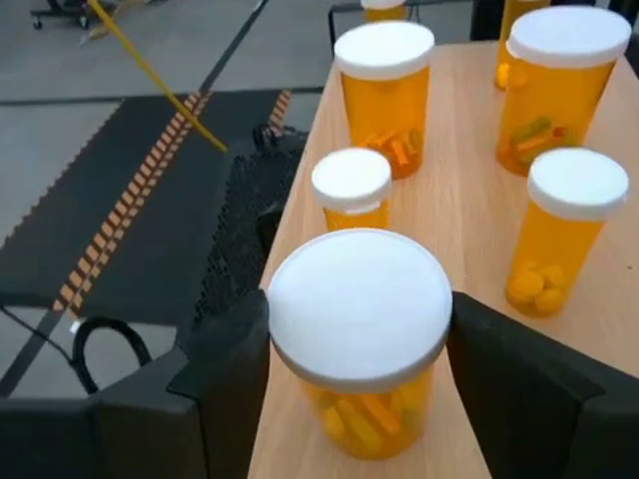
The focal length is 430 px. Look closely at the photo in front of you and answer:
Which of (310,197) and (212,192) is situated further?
(212,192)

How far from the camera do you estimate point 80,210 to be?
75.50 inches

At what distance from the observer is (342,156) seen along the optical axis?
148 mm

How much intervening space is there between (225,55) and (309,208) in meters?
2.86

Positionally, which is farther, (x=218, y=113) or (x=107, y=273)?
(x=218, y=113)

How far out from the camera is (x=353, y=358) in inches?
3.61

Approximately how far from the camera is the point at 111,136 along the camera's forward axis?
2.35 metres

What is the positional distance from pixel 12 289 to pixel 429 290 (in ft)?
6.47

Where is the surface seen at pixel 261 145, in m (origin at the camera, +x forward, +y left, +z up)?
(1.043, 0.140, 0.226)

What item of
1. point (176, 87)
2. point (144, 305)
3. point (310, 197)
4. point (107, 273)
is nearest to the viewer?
point (310, 197)

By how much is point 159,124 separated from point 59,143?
1.894ft

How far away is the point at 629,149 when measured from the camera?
0.21m

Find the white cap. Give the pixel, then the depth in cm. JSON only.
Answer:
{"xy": [288, 333], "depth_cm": 9.8}

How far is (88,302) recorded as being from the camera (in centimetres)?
153.8

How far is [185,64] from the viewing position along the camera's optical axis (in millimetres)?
2752

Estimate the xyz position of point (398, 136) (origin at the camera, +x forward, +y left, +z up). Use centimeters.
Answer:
(21.2, -3.9, 5.1)

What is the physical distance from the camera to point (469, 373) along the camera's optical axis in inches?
3.58

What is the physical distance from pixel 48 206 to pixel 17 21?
3.10m
